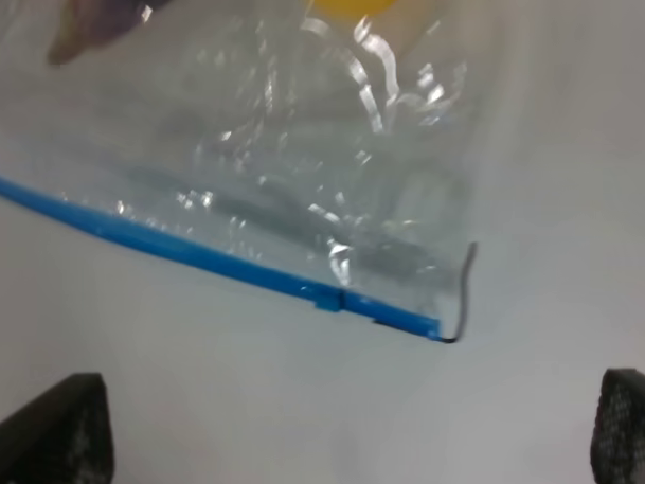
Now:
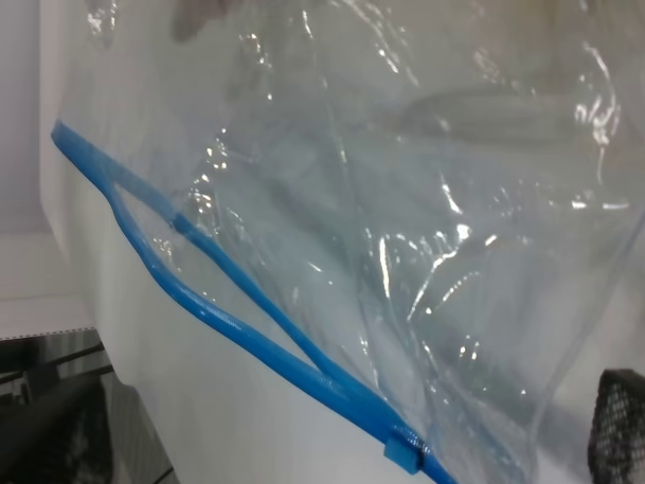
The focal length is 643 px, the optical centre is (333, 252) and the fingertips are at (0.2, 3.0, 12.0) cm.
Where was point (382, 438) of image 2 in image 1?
[311, 298]
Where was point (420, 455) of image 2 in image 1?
[342, 298]
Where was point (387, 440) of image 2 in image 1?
[315, 298]
